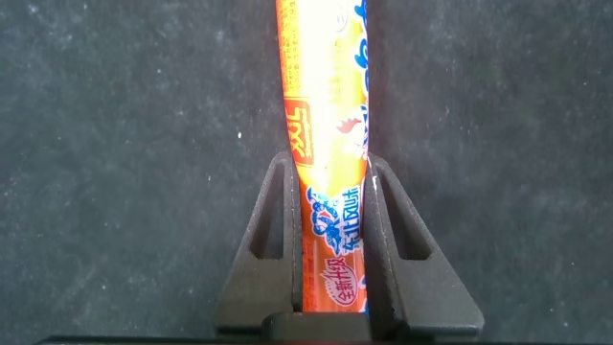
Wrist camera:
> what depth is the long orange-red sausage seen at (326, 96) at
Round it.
0.09 m
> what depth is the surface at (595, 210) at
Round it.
0.13 m
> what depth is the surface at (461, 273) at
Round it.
0.13 m
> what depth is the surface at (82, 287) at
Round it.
0.12 m
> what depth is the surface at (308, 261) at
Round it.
0.11 m
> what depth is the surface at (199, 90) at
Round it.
0.11 m
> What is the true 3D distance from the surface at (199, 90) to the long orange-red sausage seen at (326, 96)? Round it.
0.05 m
